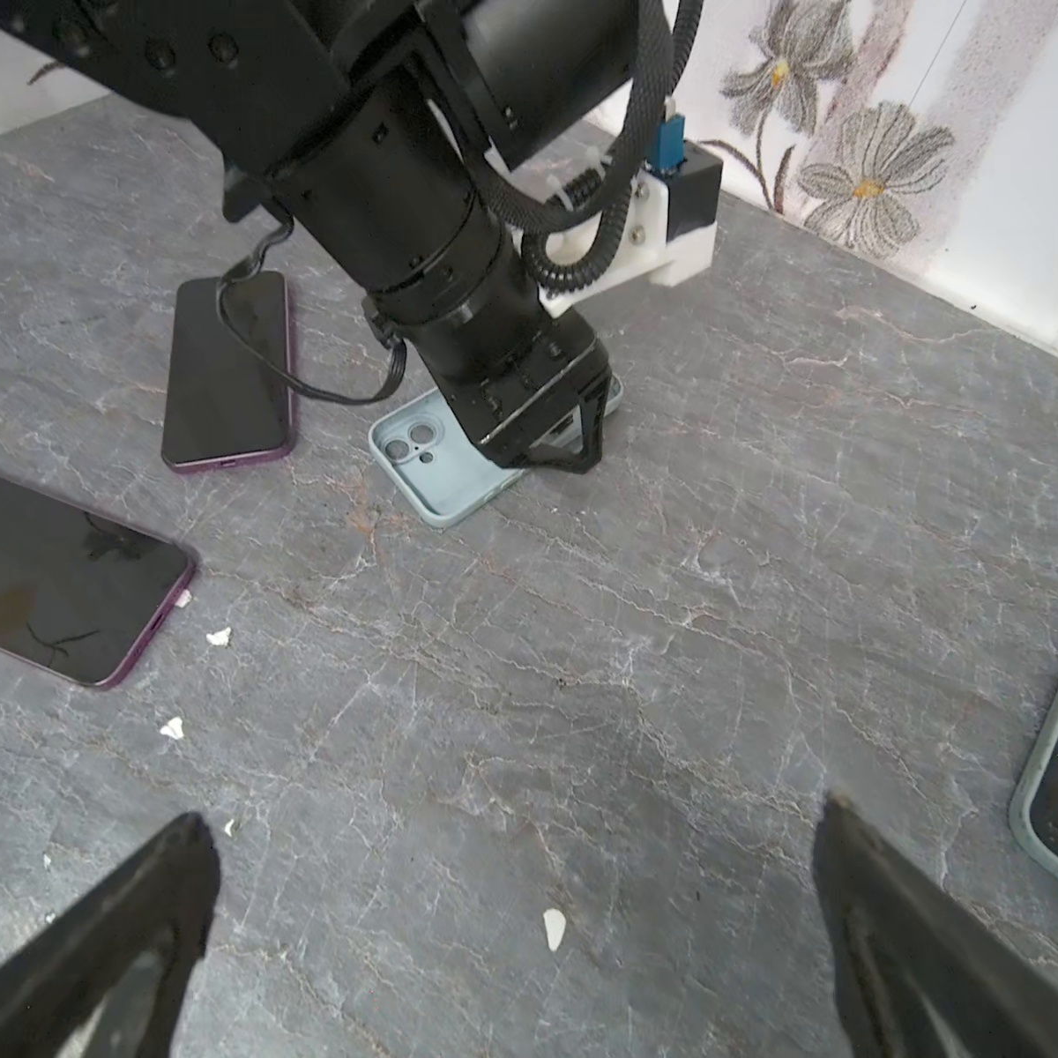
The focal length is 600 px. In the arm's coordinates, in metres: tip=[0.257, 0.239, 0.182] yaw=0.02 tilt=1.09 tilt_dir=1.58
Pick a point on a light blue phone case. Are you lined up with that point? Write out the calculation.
Light blue phone case: pixel (444, 475)
Where the gripper would land if lowered vertically: (496, 918)
Gap right in the image: about -0.031 m
Gap up in the image: about 0.197 m
Image right, in the arm's axes = (cos(yaw), sin(yaw)) = (cos(0.02), sin(0.02)) = (1.000, 0.020)
Image up, in the arm's axes = (-sin(yaw), cos(yaw)) = (-0.020, 1.000)
Move = gap right * image right + gap up * image up = -0.031 * (1.000, 0.020) + 0.197 * (-0.020, 1.000) = (-0.035, 0.196) m
Target = tip + move = (0.257, 0.239) + (-0.035, 0.196) = (0.222, 0.435) m
Distance to move = sqrt((-0.035)^2 + 0.196^2) = 0.199 m
Lined up (within 0.02 m)? 0.199 >= 0.02, so no
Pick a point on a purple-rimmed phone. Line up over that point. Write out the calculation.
Purple-rimmed phone: pixel (233, 409)
Where the gripper would land if lowered vertically: (496, 918)
Gap right in the image: about -0.156 m
Gap up in the image: about 0.234 m
Image right, in the arm's axes = (cos(yaw), sin(yaw)) = (cos(0.02), sin(0.02)) = (1.000, 0.020)
Image up, in the arm's axes = (-sin(yaw), cos(yaw)) = (-0.020, 1.000)
Move = gap right * image right + gap up * image up = -0.156 * (1.000, 0.020) + 0.234 * (-0.020, 1.000) = (-0.161, 0.231) m
Target = tip + move = (0.257, 0.239) + (-0.161, 0.231) = (0.096, 0.470) m
Distance to move = sqrt((-0.161)^2 + 0.231^2) = 0.282 m
Lined up to begin with (within 0.02 m)? 0.282 >= 0.02, so no
